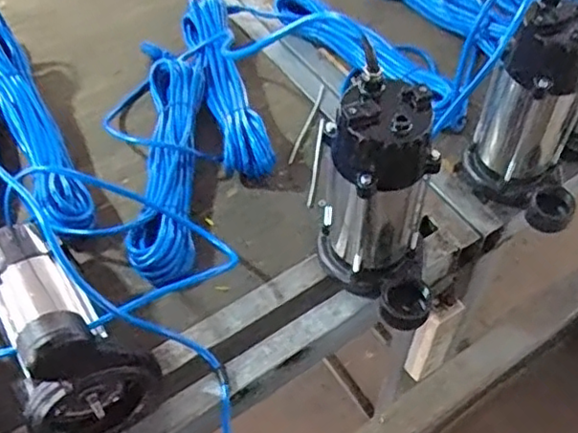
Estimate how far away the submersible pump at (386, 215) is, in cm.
62.6
